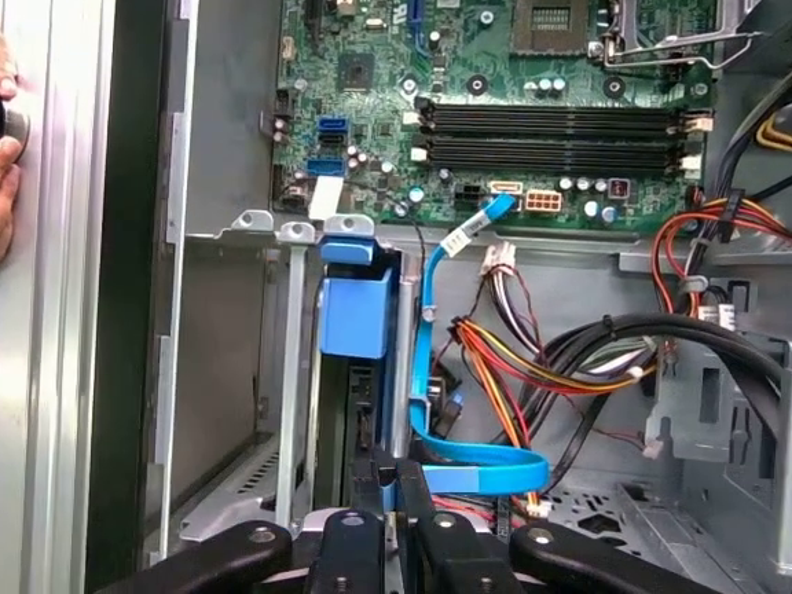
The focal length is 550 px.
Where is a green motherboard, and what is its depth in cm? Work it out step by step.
Position in the image: (466, 105)
Endpoints: (280, 70), (711, 84)
Size in the image = sqrt((711 - 280)^2 + (84 - 70)^2) = 431 px
Real size ≈ 24.5 cm
Depth = focal length * real size / size in the image = 550 * 24.5 / 431 = 31.3 cm
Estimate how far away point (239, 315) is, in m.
0.31
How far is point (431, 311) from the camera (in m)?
0.26
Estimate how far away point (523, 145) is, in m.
0.31
